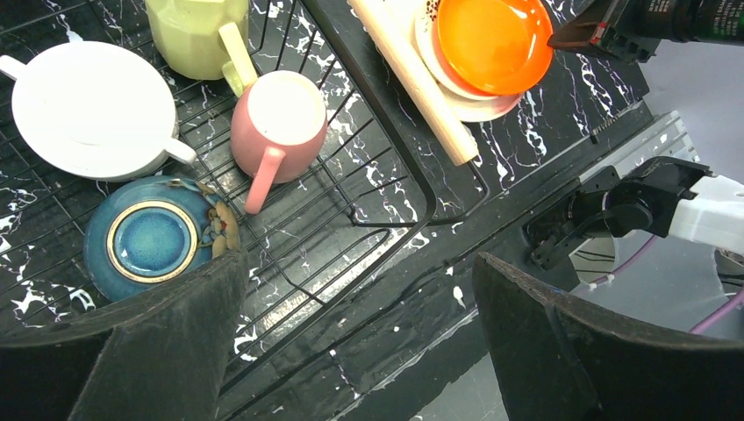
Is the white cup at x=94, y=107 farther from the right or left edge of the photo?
right
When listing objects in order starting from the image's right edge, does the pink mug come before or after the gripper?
after
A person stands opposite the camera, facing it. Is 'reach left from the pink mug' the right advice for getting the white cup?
no
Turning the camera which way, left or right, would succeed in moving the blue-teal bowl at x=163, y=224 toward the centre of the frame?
left
